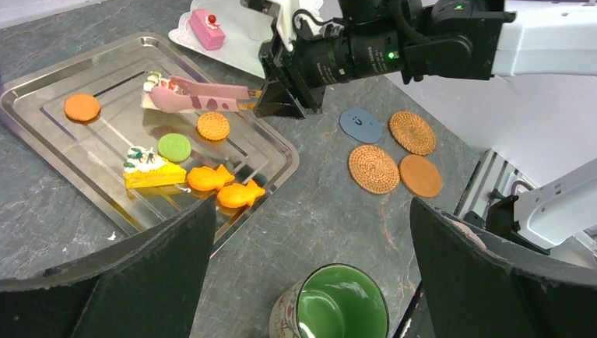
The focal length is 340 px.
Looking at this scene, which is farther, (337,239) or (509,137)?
(509,137)

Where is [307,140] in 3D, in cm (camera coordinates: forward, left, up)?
(57.5, -1.7, 4.9)

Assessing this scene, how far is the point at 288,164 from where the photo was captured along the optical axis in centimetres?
53.3

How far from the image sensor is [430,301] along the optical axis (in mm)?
120

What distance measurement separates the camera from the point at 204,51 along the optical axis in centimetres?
58.5

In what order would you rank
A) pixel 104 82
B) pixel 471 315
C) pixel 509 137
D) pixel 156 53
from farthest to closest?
pixel 509 137 → pixel 156 53 → pixel 104 82 → pixel 471 315

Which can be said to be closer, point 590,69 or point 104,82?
point 590,69

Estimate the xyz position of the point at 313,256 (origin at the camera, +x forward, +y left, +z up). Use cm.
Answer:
(47.2, -2.1, -12.2)

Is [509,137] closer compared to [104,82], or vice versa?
[104,82]

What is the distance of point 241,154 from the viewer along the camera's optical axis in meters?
0.519

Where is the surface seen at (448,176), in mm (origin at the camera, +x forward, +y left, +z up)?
(646, -296, -14)

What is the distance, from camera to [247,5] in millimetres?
318

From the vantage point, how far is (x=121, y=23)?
1.880 ft

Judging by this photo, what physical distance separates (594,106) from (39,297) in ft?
2.571

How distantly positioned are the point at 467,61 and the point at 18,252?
48.9 centimetres

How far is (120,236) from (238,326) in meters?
0.176

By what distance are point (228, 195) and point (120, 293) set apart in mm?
384

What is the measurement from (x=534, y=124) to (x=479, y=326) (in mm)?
725

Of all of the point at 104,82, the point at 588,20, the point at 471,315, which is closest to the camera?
the point at 471,315

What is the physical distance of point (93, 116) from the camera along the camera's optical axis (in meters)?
0.468

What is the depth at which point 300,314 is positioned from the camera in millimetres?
420

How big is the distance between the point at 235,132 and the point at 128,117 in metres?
0.152

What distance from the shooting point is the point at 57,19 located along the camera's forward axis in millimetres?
537
